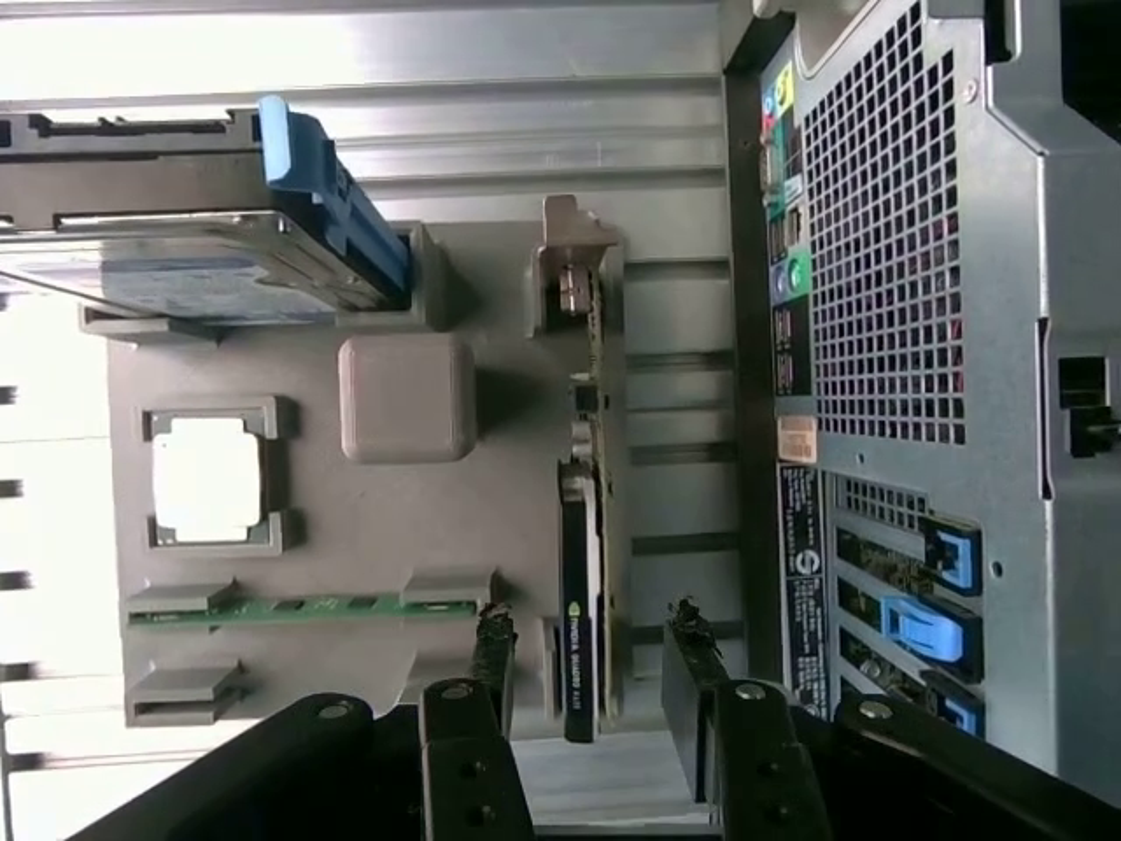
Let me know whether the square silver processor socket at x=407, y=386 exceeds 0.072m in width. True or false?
false
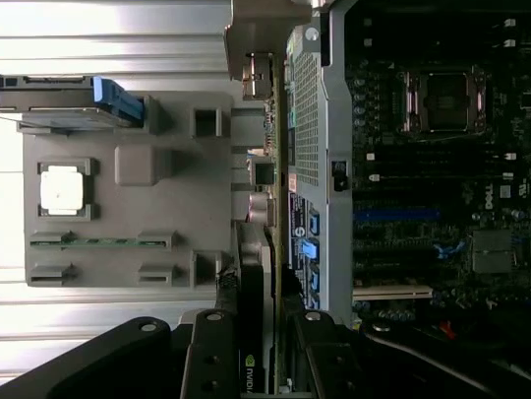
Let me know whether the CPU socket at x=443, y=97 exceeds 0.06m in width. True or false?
true
